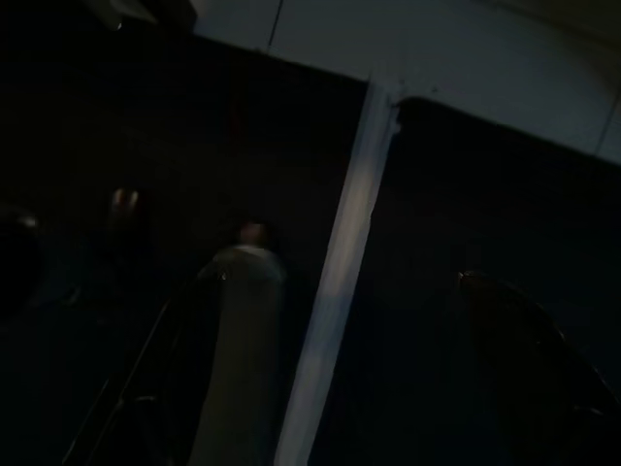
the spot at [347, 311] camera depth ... 0.670m
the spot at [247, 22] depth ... 0.629m
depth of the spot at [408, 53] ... 0.635m
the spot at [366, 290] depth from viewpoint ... 0.667m
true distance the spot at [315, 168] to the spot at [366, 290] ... 0.223m
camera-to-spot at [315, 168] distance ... 0.646m
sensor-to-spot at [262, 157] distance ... 0.643m
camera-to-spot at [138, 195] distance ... 0.622m
